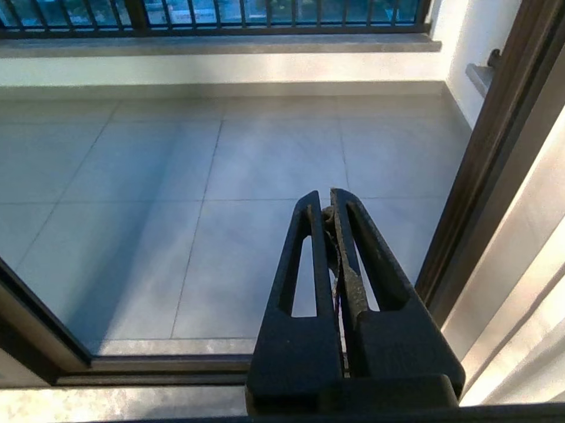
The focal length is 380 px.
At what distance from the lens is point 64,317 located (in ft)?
3.970

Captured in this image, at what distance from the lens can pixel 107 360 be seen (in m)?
1.091

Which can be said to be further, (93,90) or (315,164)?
(93,90)

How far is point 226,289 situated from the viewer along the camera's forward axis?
1261 mm

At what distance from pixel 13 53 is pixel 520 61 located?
2297 mm

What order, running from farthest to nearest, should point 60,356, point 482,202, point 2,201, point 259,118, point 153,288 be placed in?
1. point 259,118
2. point 2,201
3. point 153,288
4. point 60,356
5. point 482,202

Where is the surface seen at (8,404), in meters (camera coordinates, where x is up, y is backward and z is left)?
(-0.510, -1.012, 0.721)

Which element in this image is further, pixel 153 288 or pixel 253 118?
pixel 253 118

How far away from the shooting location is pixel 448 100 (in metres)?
2.003

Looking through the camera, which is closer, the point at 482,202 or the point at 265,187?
the point at 482,202

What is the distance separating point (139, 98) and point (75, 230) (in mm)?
935

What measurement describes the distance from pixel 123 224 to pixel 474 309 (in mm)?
1269

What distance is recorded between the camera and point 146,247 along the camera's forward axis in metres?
1.394

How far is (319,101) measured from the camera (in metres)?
2.039

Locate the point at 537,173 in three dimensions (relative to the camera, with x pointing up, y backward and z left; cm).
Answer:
(4.8, -45.9, -31.9)

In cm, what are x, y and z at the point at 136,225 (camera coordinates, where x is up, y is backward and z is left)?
(-5.3, -147.1, 56.1)

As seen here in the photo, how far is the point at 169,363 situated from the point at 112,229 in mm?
621

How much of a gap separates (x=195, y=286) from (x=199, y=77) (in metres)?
1.238

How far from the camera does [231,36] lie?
6.468 feet

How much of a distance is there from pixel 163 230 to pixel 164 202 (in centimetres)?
14.6

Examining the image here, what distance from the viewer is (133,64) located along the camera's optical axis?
1.980 metres

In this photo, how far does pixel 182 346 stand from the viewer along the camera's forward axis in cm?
113.0

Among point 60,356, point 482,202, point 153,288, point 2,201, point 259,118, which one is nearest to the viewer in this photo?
point 482,202
